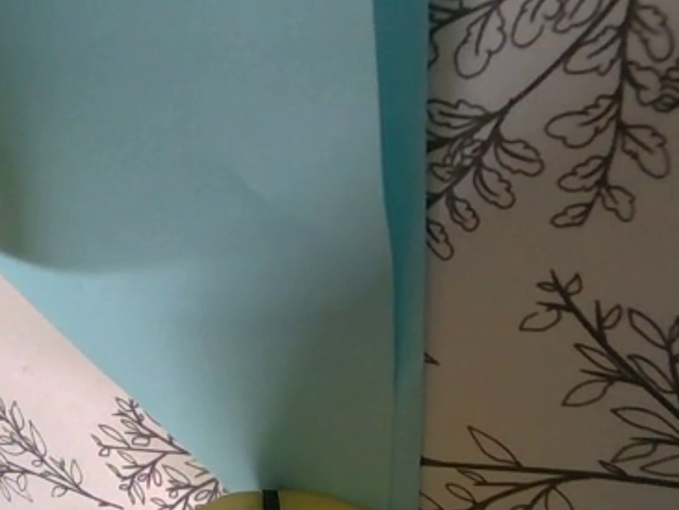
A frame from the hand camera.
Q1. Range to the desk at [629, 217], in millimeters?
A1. ~63mm

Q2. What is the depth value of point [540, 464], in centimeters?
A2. ~7.6cm

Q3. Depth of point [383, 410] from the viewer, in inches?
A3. ~3.1in

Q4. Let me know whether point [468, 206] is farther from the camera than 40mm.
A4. Yep

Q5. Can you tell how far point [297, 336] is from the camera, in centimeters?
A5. ~7.8cm

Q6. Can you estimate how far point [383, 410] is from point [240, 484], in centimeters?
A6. ~2.6cm

